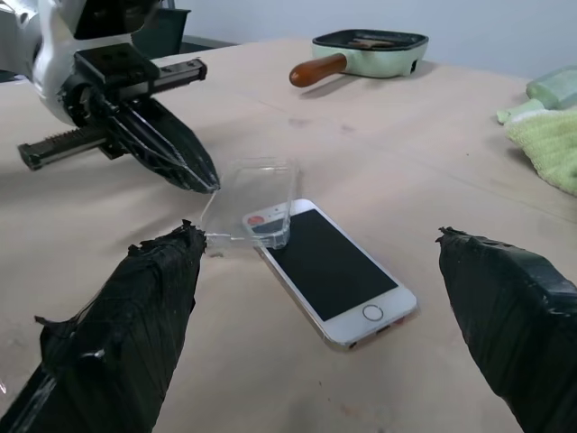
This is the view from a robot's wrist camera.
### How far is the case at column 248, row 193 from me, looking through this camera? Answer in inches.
10.7 inches

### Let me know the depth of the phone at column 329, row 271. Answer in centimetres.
19.9 centimetres

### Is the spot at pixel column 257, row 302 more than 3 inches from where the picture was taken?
Yep

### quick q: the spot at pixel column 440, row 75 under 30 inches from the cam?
Yep

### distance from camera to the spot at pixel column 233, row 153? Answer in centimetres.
32.3 centimetres

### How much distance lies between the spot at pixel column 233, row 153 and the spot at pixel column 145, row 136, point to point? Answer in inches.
5.2 inches

